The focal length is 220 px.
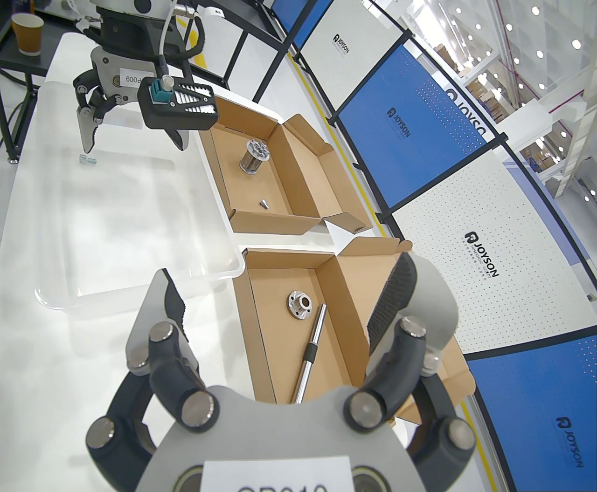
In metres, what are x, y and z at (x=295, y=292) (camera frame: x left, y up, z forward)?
(-0.005, -0.097, 0.424)

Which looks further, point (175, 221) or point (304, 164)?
point (304, 164)

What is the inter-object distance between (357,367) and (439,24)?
4814 millimetres

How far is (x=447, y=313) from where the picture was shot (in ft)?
0.251

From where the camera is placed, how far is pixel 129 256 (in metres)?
0.307

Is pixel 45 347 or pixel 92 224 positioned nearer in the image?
pixel 45 347

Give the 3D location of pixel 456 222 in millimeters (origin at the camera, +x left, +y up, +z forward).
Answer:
(-1380, 162, 1835)

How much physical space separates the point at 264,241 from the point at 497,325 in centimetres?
197.8

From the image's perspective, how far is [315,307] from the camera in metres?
0.444

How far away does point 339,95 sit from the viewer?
96.87 inches

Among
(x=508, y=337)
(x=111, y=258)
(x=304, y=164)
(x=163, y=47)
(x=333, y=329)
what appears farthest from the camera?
(x=508, y=337)

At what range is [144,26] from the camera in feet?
0.645

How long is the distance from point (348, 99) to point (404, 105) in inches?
26.50

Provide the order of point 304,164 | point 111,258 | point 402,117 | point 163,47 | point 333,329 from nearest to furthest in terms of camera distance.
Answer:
point 163,47 → point 111,258 → point 333,329 → point 304,164 → point 402,117

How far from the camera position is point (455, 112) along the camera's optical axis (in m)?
1.824

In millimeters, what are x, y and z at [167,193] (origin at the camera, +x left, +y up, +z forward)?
(215, 83, 388)

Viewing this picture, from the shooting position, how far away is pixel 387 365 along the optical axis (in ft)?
0.219

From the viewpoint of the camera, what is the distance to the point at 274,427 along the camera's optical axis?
0.055m

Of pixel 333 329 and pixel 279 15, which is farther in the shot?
pixel 279 15

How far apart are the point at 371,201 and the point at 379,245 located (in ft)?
6.402

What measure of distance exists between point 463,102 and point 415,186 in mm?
781

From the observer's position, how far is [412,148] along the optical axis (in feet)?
6.882

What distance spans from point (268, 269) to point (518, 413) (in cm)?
217.5
